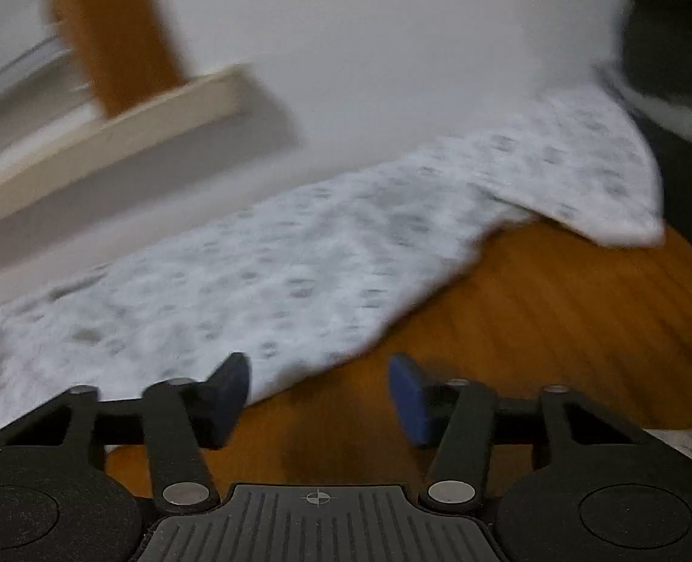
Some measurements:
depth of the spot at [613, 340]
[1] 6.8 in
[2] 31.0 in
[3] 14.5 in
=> 1
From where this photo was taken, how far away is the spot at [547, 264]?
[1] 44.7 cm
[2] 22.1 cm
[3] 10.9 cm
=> 2
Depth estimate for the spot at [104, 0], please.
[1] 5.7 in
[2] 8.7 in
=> 2
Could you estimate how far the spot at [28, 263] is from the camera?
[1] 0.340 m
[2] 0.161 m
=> 1
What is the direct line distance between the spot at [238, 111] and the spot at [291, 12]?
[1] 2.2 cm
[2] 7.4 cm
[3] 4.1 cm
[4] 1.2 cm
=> 2
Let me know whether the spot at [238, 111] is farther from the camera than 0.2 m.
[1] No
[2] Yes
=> 2
